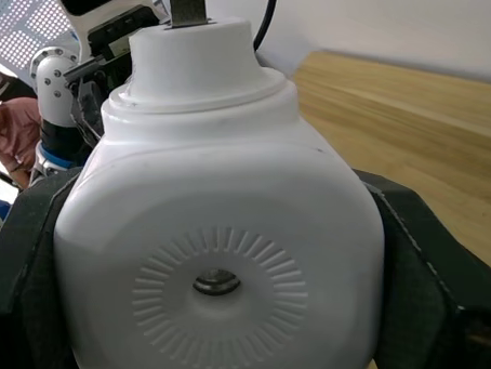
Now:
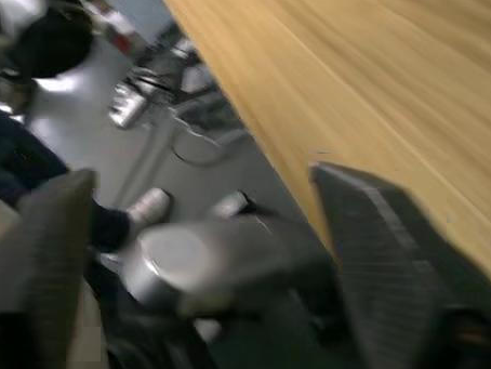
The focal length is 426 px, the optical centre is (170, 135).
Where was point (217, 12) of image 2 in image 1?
hidden
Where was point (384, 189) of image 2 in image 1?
on the gripper
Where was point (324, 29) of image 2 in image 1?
hidden
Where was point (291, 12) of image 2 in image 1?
hidden
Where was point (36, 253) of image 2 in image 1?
on the gripper
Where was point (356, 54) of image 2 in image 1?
hidden
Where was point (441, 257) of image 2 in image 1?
on the gripper
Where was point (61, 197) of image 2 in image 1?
on the gripper
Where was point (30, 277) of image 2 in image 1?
on the gripper
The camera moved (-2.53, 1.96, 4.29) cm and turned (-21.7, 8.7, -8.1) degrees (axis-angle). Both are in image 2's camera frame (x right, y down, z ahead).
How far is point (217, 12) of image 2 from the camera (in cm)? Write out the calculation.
Match in image 1: hidden, so can't triangulate
Depth ≈ 57.8 cm
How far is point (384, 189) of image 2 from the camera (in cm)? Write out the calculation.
Match in image 1: it moves with the camera, so can't triangulate
Depth ≈ 8.0 cm
